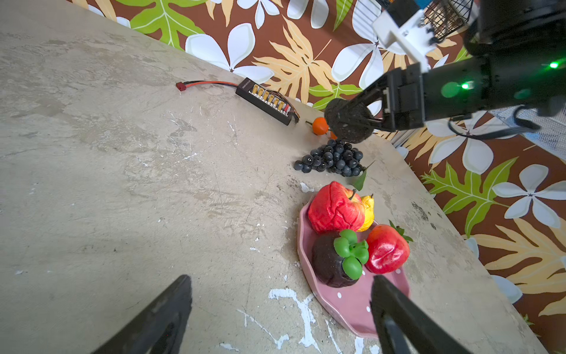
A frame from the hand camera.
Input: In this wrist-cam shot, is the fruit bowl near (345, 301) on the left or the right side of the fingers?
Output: right
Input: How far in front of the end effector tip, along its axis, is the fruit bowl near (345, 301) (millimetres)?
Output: 91 millimetres
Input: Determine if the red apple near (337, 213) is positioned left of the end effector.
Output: nope
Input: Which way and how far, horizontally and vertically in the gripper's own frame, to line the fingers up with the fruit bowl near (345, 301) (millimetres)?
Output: right 79 millimetres, down 155 millimetres
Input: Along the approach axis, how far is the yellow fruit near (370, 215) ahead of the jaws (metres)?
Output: 0.188 metres
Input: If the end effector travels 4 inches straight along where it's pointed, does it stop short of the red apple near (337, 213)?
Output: yep
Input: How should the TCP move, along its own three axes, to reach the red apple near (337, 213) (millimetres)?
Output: right 72 millimetres, down 69 millimetres, forward 146 millimetres
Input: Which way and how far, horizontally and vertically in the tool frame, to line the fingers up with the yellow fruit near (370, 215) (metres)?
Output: right 0.140 metres, down 0.106 metres
